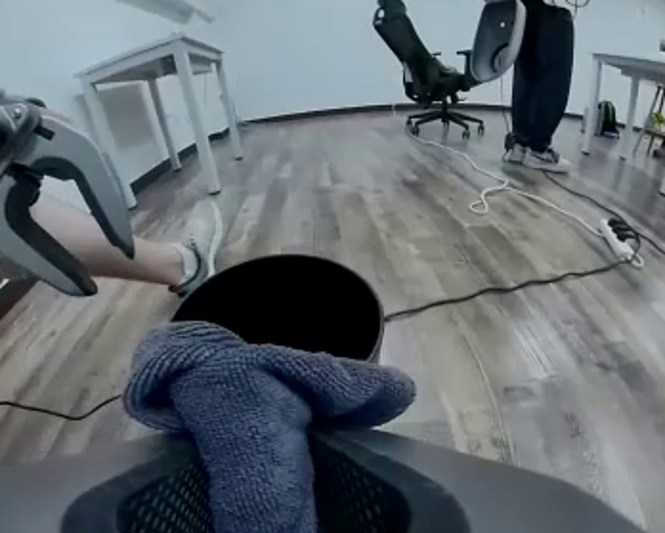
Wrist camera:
The spot at (438,251) — depth in inches? No need to be exact. Leave out the unit.
33
Which one's further back, the spot at (304,98) or the cloth at (237,388)?
spot at (304,98)
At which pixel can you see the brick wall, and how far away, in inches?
not found
